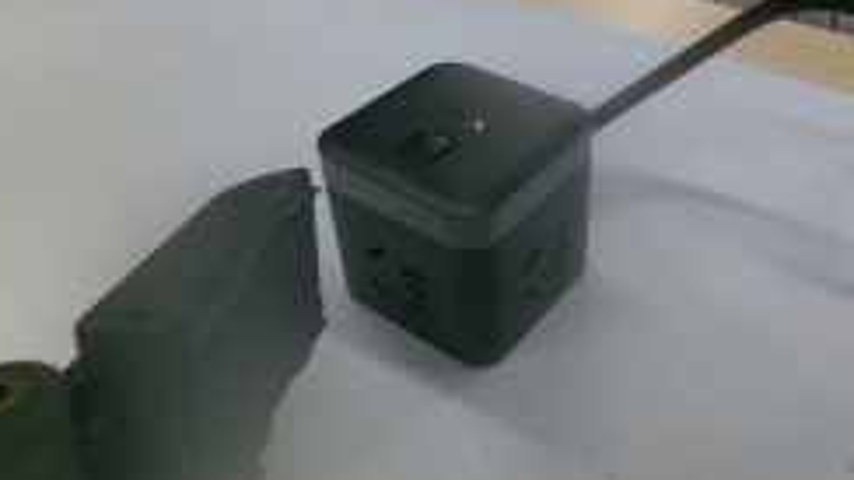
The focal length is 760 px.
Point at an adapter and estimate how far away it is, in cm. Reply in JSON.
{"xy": [456, 159], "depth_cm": 19.8}
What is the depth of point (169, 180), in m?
0.287
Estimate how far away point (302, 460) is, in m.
0.192
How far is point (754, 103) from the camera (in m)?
0.329
